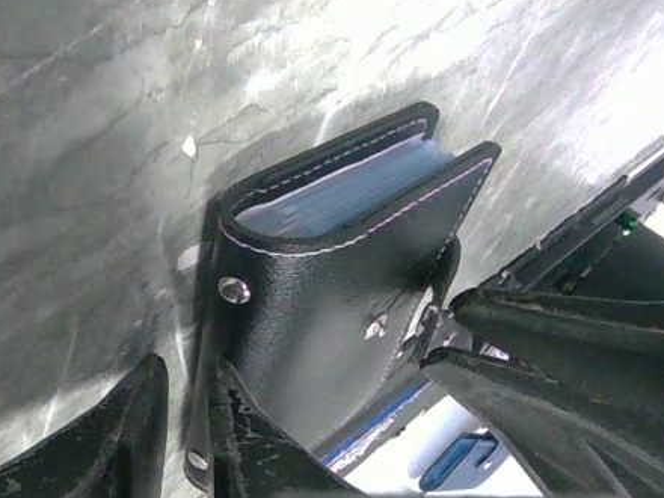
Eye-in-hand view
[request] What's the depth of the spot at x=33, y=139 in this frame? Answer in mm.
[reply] Somewhere near 87 millimeters.
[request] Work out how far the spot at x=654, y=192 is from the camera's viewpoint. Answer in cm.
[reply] I'd say 44.2 centimeters.
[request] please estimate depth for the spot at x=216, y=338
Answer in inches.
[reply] Roughly 5.6 inches from the viewpoint.
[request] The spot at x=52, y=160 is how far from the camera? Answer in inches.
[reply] 3.6 inches or so.
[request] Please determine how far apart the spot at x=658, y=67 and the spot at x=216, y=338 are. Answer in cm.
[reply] Straight line: 24.5 centimeters.
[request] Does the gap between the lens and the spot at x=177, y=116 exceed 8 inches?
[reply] Nope.
